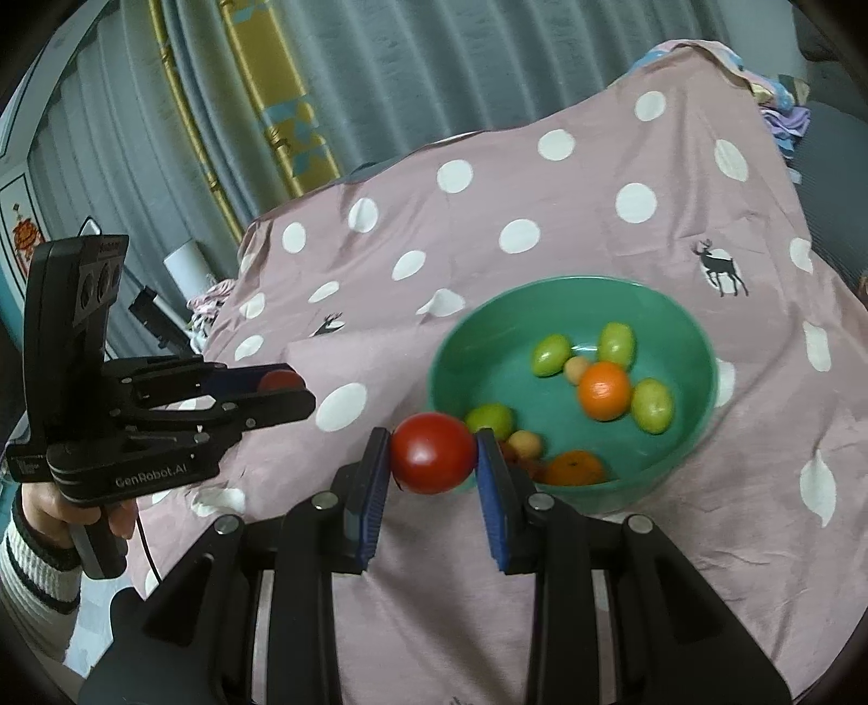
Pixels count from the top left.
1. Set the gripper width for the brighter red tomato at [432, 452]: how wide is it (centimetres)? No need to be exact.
3 centimetres
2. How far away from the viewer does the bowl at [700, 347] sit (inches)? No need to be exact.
7 inches
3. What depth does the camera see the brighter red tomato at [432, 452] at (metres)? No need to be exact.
0.10 metres
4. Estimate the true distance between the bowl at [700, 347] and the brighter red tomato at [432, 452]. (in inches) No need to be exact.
8 inches
